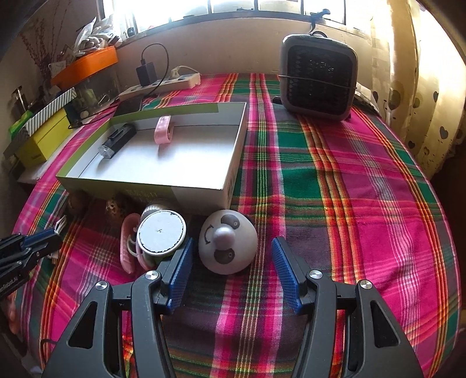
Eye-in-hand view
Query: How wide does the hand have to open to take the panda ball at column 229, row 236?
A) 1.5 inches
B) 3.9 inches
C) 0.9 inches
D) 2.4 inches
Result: A)
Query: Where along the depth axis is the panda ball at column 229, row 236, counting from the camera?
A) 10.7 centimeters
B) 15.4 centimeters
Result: A)
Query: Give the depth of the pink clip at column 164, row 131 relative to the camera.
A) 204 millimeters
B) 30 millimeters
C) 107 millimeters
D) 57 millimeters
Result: A)
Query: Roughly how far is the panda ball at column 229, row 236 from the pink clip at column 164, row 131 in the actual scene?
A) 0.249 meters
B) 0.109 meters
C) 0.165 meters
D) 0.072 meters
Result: C)
